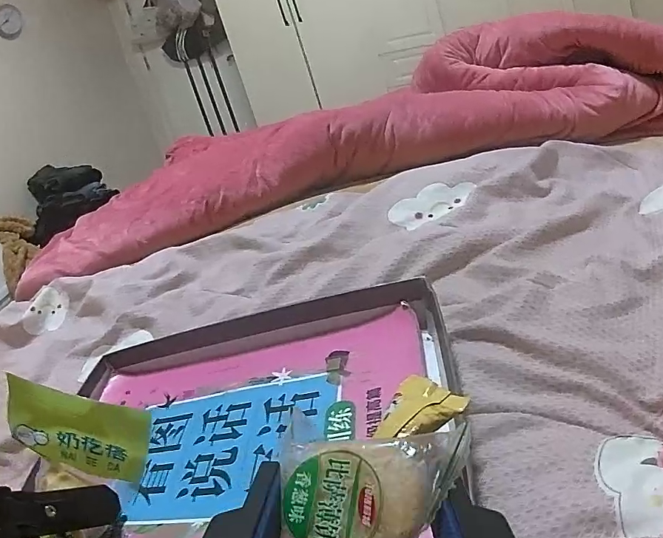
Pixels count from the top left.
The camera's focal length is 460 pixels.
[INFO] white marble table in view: N
[INFO] pixel of the round pastry: (358,505)
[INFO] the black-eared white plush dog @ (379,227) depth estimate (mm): No black-eared white plush dog in view
[INFO] bedspread (x, y): (661,357)
